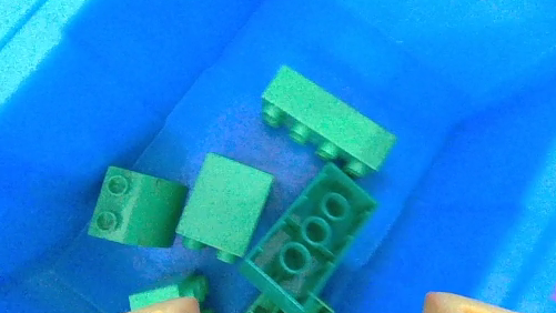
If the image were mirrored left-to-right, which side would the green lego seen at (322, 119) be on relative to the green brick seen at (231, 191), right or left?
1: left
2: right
1: left
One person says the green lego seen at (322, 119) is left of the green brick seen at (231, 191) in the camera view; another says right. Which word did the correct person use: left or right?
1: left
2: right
2: right
